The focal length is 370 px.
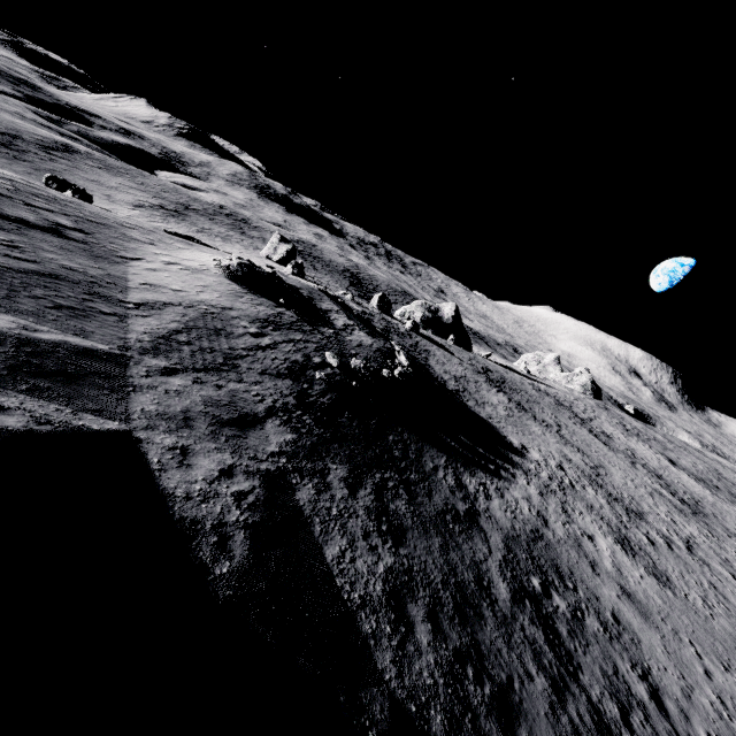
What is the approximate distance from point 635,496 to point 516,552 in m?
21.9

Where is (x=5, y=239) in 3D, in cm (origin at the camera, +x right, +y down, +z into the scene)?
(-1209, -427, 1227)

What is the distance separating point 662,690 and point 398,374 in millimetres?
15694

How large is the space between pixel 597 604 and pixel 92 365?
59.9 ft

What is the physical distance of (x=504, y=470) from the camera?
20.8 meters

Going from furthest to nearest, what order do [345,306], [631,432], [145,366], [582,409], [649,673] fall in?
[631,432] > [582,409] > [345,306] > [649,673] > [145,366]

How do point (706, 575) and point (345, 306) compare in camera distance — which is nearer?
point (706, 575)

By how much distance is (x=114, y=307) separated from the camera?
12641mm

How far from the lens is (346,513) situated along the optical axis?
10164mm

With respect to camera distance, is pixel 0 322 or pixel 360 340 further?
pixel 360 340

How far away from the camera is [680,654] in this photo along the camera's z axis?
523 inches

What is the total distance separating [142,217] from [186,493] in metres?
53.9

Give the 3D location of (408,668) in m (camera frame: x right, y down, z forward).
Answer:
(0.76, 5.63, 6.89)

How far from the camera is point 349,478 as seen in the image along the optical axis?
1191 centimetres

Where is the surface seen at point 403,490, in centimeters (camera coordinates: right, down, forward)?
(126, 441, 1325)

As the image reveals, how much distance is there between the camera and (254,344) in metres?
16.0

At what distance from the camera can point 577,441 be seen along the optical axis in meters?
36.9

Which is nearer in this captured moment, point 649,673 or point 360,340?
point 649,673

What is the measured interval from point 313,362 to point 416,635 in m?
12.1

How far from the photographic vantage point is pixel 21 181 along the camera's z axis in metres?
19.3

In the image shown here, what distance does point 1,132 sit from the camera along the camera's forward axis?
50.6 m

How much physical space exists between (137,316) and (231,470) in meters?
7.67

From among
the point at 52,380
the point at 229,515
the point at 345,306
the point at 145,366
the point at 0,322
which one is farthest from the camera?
the point at 345,306
